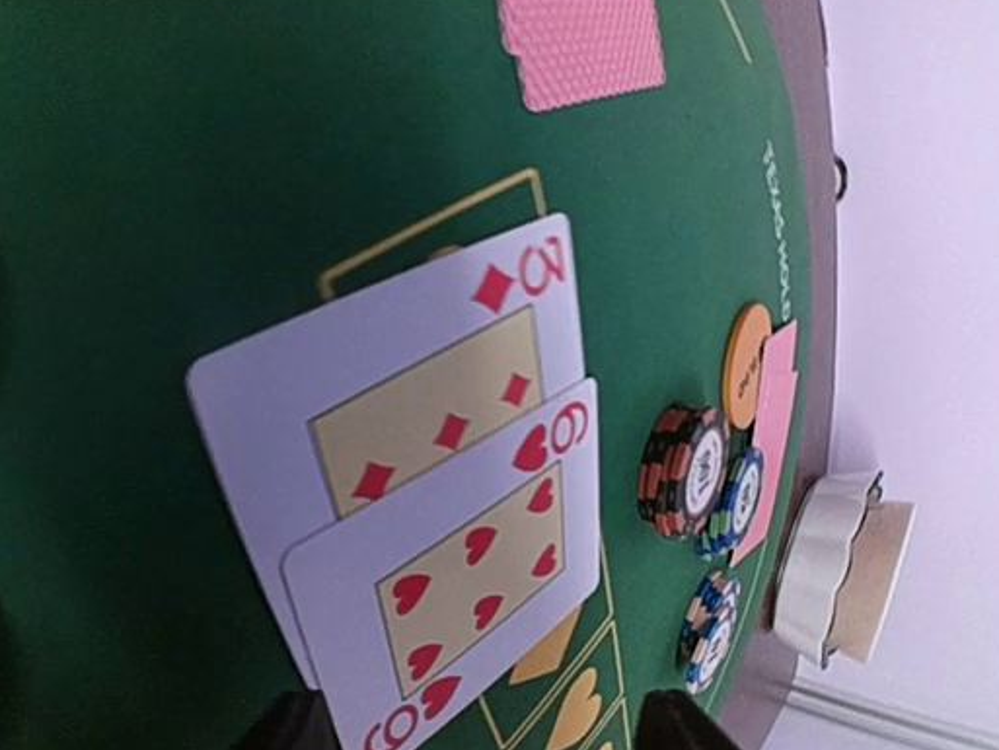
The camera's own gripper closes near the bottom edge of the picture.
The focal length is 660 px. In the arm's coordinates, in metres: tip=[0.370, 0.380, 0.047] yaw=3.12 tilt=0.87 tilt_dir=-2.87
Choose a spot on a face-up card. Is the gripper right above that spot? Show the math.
Face-up card: at (421, 595)
Where the gripper would land: (360, 657)
Gap right in the picture ≈ 0.016 m
Gap up in the picture ≈ 0.006 m
Picture right, in the arm's axes = (cos(yaw), sin(yaw)) = (cos(3.12), sin(3.12)) = (-1.000, 0.022)
Picture up, in the arm's axes = (-sin(yaw), cos(yaw)) = (-0.022, -1.000)
Move = gap right × picture right + gap up × picture up = 0.016 × (-1.000, 0.022) + 0.006 × (-0.022, -1.000) = (-0.016, -0.006) m
Goal = tip + move = (0.370, 0.380) + (-0.016, -0.006) = (0.354, 0.374) m
Distance to move = √((-0.016)² + (-0.006)²) = 0.017 m
Lined up (within 0.02 m)? 0.017 < 0.02, so yes
